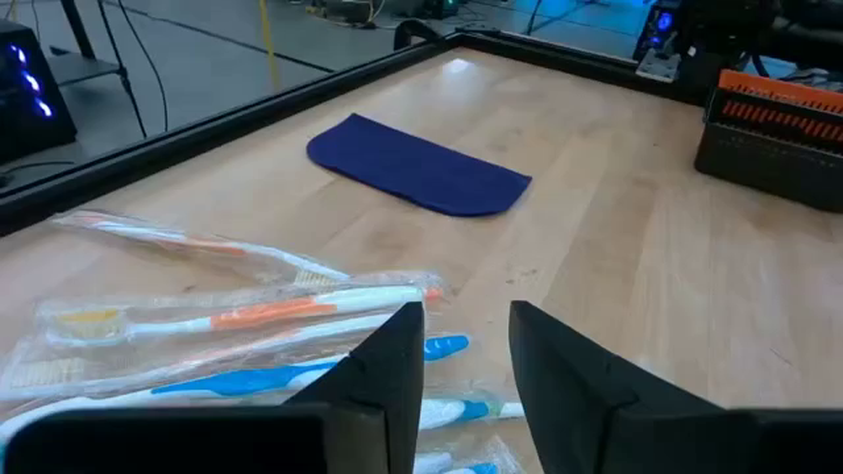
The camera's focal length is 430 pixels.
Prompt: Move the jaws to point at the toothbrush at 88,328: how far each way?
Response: Translate 18.2 cm left and 6.0 cm down.

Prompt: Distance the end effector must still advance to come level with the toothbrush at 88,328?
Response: About 9.0 cm, forward only.

